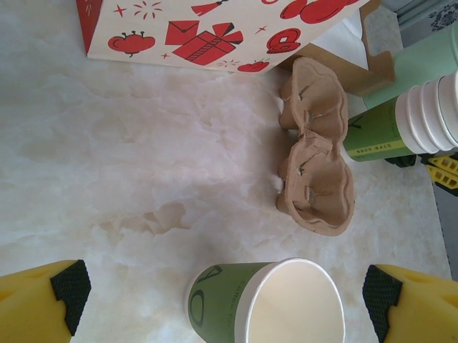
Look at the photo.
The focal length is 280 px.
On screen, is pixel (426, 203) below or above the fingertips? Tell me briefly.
In the picture, pixel (426, 203) is above the fingertips.
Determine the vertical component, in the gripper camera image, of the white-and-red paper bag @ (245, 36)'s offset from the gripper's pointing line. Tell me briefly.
Estimate: 73 millimeters up.
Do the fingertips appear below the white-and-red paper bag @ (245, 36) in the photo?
Yes.
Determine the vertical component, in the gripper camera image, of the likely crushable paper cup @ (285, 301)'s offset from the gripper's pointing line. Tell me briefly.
Estimate: 116 millimeters down.
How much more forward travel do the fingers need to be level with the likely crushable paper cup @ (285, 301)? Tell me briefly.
86 millimeters or so.
